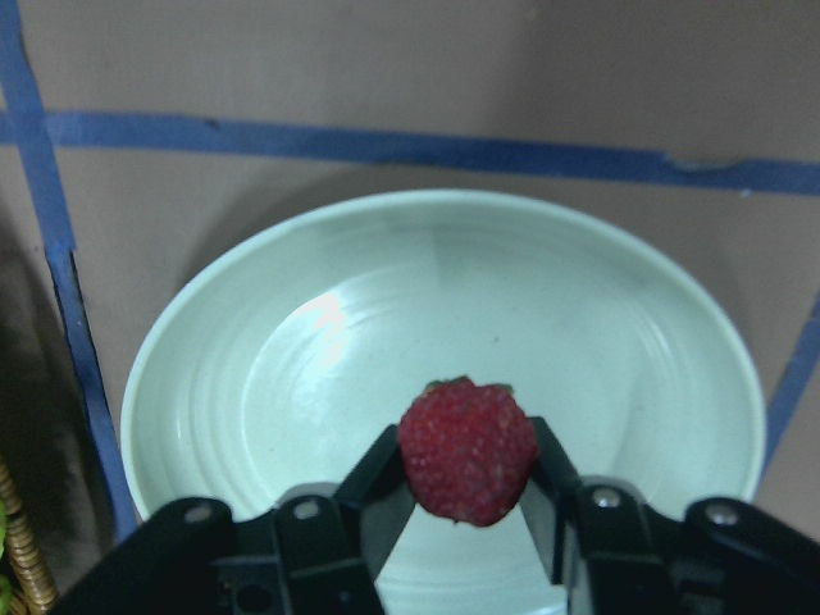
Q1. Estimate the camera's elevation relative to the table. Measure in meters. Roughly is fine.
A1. The camera is at 0.16 m.

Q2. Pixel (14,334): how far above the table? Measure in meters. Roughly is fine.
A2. It's 0.00 m up.

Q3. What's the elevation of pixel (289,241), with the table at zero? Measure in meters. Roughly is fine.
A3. Its height is 0.02 m.

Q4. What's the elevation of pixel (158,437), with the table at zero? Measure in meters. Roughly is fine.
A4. Its height is 0.02 m.

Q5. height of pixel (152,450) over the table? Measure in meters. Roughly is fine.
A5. Its height is 0.02 m.

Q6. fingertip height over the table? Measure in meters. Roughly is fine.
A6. The drop is 0.04 m.

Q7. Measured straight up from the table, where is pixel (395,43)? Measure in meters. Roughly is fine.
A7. It's 0.00 m up.

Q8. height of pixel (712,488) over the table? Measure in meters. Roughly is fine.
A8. It's 0.02 m up.

